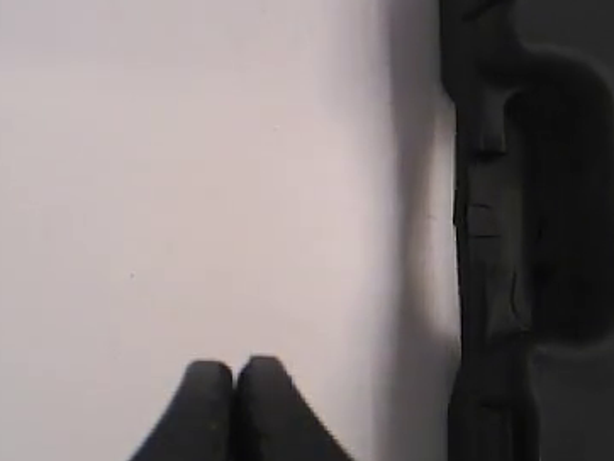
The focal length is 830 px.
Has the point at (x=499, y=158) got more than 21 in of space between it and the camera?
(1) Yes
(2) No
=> (2)
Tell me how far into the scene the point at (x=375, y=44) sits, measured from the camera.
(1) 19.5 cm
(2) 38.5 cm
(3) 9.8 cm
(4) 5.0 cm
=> (2)
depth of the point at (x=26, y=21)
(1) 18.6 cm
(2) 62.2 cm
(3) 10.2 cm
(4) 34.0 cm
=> (4)
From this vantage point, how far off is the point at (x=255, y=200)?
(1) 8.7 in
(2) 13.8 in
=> (2)
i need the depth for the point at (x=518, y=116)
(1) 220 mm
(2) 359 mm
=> (2)
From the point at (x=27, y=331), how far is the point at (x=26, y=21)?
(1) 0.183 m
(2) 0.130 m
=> (2)
